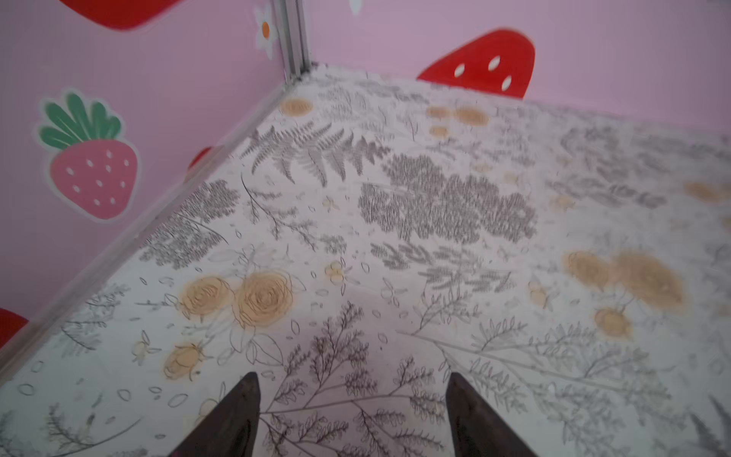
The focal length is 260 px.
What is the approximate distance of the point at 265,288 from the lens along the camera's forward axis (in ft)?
0.586

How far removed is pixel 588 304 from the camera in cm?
17.1

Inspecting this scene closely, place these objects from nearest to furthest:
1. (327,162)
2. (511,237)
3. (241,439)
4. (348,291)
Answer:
(241,439) < (348,291) < (511,237) < (327,162)

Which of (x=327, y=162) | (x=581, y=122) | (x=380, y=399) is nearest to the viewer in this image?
(x=380, y=399)

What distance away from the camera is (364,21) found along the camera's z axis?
1.240 feet

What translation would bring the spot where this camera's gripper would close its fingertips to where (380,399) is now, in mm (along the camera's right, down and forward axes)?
(12, 33, 44)

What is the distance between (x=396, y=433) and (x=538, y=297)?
4.92 inches

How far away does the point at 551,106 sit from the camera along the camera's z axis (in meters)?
0.334

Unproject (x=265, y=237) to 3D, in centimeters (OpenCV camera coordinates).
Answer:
(-7.3, 0.2, 20.3)

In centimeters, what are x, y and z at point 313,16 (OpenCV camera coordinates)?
(-6.9, -32.0, 39.9)

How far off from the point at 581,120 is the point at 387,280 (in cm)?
33.2

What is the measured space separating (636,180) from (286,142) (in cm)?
35.7

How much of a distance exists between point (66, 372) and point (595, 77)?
1.878 ft

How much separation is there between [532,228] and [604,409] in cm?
11.9

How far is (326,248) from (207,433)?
0.139 metres

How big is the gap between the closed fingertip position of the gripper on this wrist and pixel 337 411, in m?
0.057

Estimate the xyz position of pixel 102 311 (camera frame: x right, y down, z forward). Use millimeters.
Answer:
(-170, 47, 170)

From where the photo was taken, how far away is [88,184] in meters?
0.220

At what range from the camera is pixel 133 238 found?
26.4cm

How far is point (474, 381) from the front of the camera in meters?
0.081

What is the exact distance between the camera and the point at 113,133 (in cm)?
23.0

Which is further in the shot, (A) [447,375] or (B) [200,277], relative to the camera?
(B) [200,277]

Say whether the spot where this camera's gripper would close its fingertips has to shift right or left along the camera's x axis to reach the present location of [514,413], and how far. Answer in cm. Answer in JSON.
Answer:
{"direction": "right", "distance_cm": 8.3}

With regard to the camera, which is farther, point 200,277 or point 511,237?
point 511,237

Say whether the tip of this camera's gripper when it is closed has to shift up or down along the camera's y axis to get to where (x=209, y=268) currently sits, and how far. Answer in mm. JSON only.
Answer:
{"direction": "up", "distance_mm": 28}

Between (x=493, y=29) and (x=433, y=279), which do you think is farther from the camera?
(x=493, y=29)

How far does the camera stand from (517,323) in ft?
0.537
